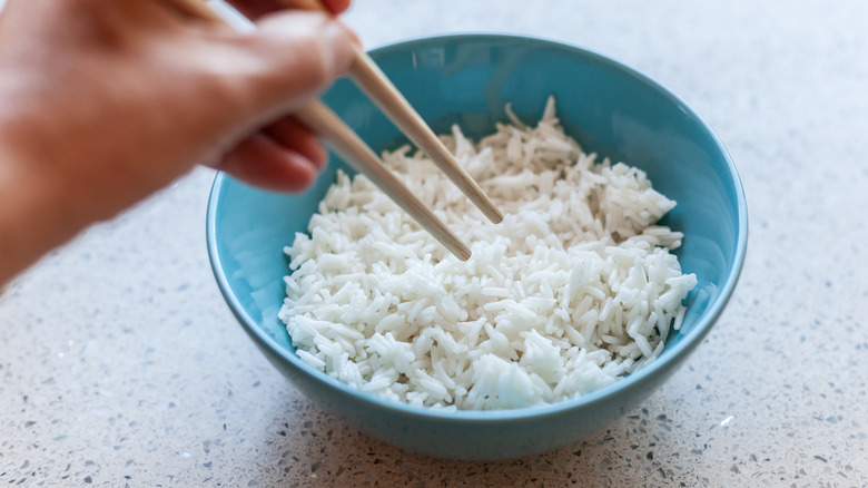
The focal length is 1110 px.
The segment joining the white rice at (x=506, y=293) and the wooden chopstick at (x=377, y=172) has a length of 64 mm.
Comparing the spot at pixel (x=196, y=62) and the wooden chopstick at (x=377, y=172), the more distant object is the wooden chopstick at (x=377, y=172).
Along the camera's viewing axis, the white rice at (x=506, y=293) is 330 mm out.
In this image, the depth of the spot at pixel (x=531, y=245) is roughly 351 mm.
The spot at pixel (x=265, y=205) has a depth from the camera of 352 mm.
